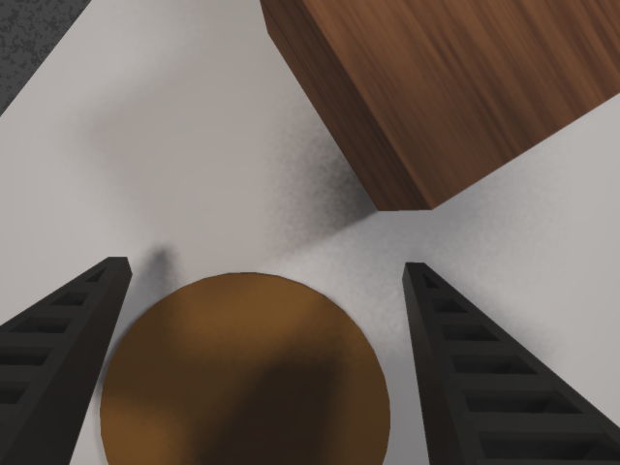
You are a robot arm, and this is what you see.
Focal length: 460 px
Operator: Tell me the distance between the coaster located at <245, 380> and the cube located at <445, 82>. Answer in mm.
Robot: approx. 99 millimeters
Operator: What's the depth of the coaster located at <245, 380> in this frame, in mm?
Robot: approx. 136 millimeters
Operator: Say which is more distant from the camera: the cube located at <445, 82> or the spot at pixel <583, 270>.
Robot: the spot at pixel <583, 270>
Operator: Could you figure out which of the spot at pixel <604, 192> and the spot at pixel <478, 113> is farther away?
Robot: the spot at pixel <604, 192>
Operator: I want to know how far the spot at pixel <168, 146> is from the camera. Answer in mm.
Robot: approx. 137 millimeters
Operator: What's the z-distance of the spot at pixel <240, 5> from the camera, in mm?
Robot: approx. 135 millimeters
Operator: Please give distance of the spot at pixel <478, 113> from the spot at pixel <168, 146>. Answer in mm.
Robot: approx. 93 millimeters
